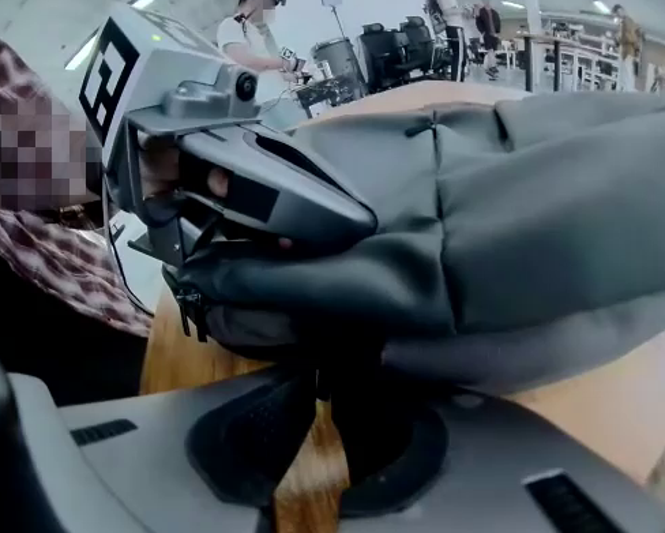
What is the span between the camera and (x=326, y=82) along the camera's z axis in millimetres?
1309

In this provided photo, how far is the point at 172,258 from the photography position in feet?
0.45

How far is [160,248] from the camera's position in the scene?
0.437ft

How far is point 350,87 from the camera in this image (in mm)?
1426

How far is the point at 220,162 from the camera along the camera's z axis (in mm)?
101

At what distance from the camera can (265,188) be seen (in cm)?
10.8

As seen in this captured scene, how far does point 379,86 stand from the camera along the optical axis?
263.4cm

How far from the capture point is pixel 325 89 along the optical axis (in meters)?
1.34

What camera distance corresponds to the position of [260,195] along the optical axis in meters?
0.11
